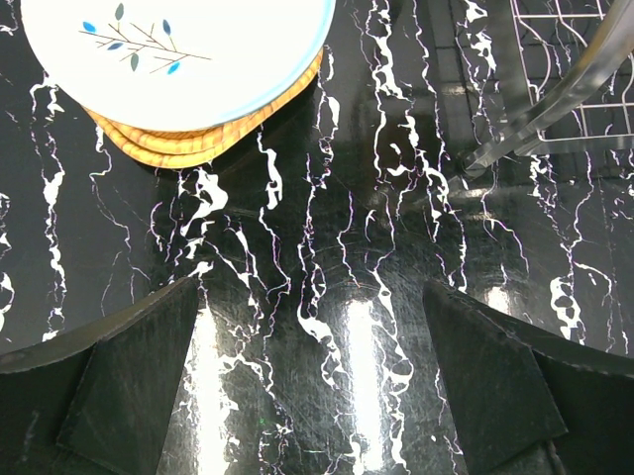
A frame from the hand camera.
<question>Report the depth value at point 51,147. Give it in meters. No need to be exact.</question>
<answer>0.31 meters.</answer>
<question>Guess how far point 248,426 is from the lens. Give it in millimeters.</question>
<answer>296 millimeters.</answer>
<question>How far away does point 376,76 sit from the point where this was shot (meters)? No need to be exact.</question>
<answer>0.35 meters.</answer>
